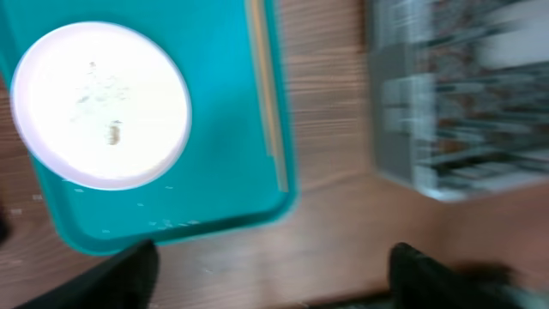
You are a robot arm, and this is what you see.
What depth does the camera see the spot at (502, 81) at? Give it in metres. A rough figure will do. 0.38 m
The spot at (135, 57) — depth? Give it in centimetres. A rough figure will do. 31 cm
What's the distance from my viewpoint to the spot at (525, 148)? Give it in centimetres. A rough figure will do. 39 cm
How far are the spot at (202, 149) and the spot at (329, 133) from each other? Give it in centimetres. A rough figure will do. 17 cm
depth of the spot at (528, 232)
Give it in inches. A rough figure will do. 18 in
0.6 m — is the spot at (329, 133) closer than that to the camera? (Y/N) Y
